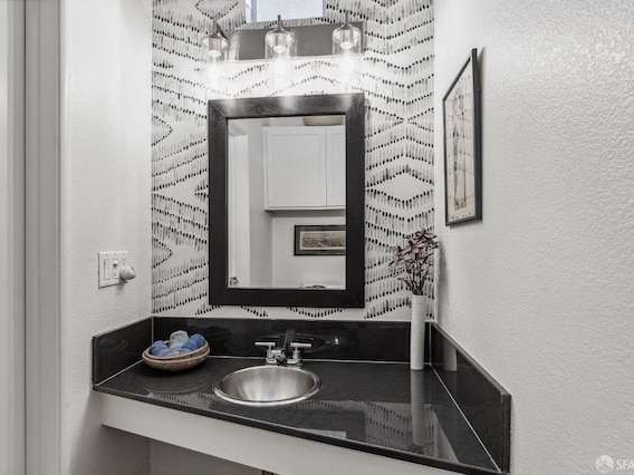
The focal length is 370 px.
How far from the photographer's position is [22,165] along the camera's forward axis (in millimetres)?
1075

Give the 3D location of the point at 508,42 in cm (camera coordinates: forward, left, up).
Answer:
(73, -38, 39)

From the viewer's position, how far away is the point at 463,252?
104cm

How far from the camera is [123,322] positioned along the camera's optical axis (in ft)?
4.50

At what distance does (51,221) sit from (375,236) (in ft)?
3.59

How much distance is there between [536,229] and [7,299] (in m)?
1.32

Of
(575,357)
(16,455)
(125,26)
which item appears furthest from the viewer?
(125,26)

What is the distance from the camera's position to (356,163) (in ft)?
4.81

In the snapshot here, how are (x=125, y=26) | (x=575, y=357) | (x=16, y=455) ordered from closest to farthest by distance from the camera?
(x=575, y=357) → (x=16, y=455) → (x=125, y=26)

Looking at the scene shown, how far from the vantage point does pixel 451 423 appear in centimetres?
95

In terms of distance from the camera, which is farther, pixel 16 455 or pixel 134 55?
pixel 134 55

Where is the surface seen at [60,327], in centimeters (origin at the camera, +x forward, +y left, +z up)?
(107, 76, -27)

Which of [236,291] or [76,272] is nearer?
[76,272]

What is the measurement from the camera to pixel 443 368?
1222 millimetres

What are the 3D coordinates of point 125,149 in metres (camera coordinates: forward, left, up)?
(1.38, 0.73, 0.33)

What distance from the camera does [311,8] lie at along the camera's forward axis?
1.53 m

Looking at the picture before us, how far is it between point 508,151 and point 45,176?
1.23m

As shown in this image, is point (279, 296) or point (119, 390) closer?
point (119, 390)

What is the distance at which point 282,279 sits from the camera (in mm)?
1491

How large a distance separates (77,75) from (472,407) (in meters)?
1.47

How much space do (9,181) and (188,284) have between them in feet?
2.34

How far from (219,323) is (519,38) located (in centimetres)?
137

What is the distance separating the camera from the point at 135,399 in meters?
1.15
